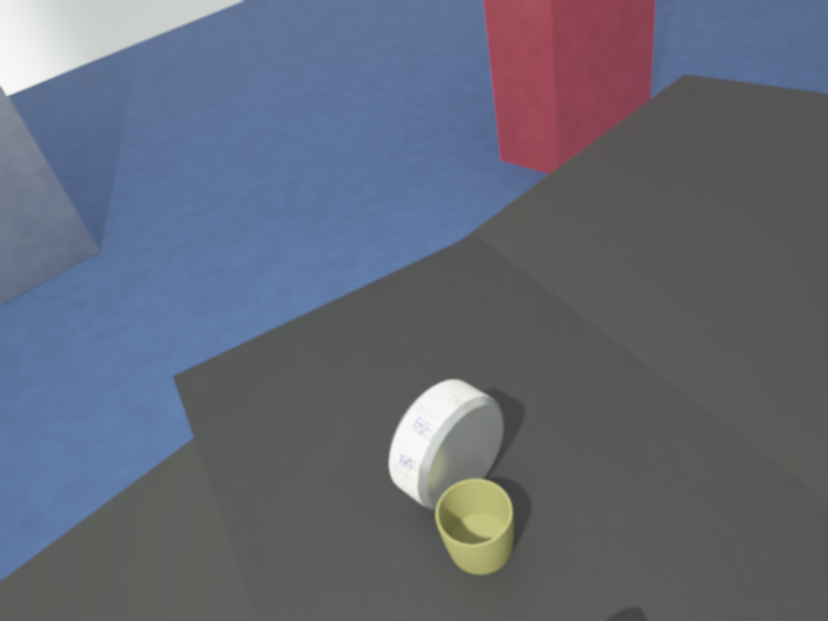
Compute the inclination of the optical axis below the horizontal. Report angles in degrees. about 39°
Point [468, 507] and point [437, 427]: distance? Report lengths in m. about 0.072 m
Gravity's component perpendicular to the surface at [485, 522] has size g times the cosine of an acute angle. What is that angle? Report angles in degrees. about 2°
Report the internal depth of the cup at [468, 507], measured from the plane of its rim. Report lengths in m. about 0.035 m
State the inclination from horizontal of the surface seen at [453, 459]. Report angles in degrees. about 90°
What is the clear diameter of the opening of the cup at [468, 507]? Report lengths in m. about 0.045 m
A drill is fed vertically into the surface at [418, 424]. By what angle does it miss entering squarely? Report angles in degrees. about 26°
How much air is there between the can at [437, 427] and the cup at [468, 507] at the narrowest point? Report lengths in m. about 0.005 m
